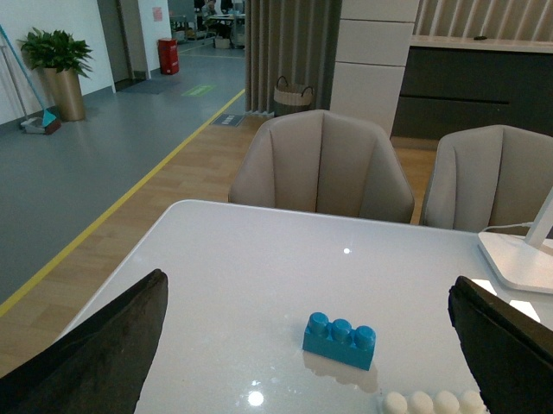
Give me the fingertip distance to the blue brick seen at (340,341). Answer in cm. 38.5 cm
